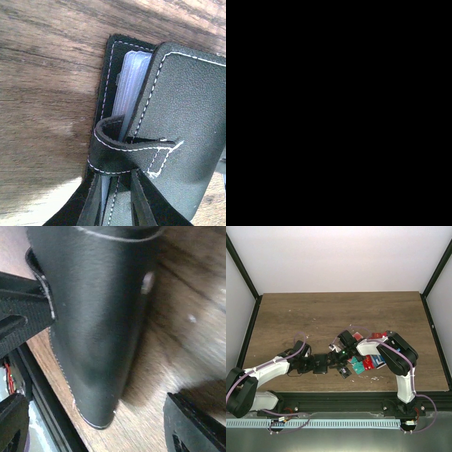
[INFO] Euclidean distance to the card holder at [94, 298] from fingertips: 4.8 cm
